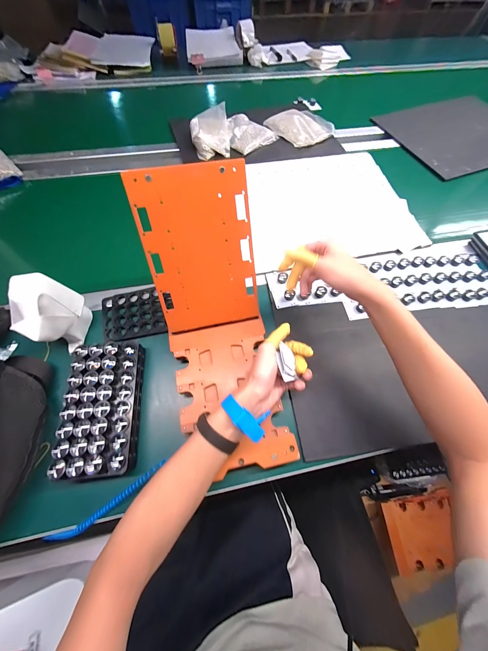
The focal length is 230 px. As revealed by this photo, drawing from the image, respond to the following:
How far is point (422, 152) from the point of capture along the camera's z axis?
2.277 ft

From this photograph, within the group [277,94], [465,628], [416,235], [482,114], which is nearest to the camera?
[465,628]

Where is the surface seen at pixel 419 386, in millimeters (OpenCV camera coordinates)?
(229, 79, 295)

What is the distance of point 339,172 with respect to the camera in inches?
25.35

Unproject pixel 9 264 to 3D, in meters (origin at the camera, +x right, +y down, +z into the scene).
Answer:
(-0.704, -0.184, 0.680)

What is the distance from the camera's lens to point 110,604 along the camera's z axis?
221mm

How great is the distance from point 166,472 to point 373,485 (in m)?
0.810

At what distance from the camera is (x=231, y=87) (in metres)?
0.969

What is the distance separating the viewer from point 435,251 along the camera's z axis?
525 mm

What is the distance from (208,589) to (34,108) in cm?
151.7

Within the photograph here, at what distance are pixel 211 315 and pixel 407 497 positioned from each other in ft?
2.983

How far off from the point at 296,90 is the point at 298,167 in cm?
69.8

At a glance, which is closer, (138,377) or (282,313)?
(138,377)

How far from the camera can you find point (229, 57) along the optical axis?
35.44 inches

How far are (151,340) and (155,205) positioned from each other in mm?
236

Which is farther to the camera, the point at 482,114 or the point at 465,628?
the point at 482,114

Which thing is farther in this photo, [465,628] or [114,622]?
[114,622]

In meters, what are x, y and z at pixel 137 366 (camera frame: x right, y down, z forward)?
(-0.178, 0.068, 0.379)

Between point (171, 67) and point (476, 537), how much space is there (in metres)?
1.553

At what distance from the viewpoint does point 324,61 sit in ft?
3.083

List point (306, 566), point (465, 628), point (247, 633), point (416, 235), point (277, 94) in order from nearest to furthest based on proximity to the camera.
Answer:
point (465, 628) < point (247, 633) < point (306, 566) < point (416, 235) < point (277, 94)

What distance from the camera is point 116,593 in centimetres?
22.6

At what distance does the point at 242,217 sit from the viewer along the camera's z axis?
0.335m
